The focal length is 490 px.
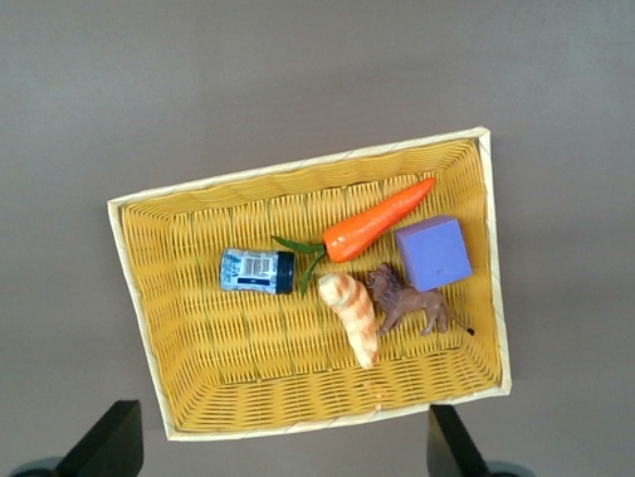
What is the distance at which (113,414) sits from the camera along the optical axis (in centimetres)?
13.7

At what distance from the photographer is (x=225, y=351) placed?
0.586m

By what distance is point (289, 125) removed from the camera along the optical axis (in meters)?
0.543

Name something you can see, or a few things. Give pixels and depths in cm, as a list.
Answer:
- yellow wicker basket [169, 349]: 55.2 cm

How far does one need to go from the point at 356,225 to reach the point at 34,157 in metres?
0.371

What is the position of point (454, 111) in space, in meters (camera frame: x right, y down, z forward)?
(0.153, -0.142, 0.540)

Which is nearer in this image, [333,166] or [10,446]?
[333,166]

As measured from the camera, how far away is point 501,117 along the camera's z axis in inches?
21.28

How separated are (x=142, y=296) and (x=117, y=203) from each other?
0.102 meters

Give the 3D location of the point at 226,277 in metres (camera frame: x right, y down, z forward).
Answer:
(-0.097, 0.042, 0.524)

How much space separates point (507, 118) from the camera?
54.1 centimetres

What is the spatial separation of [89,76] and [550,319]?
0.598 m

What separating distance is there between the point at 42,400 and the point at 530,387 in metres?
0.600

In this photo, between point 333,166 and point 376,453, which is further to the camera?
point 376,453

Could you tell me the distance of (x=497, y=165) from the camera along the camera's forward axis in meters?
0.549

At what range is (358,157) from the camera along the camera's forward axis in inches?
18.74

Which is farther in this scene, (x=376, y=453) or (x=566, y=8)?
(x=376, y=453)

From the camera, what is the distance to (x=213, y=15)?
1.716 ft
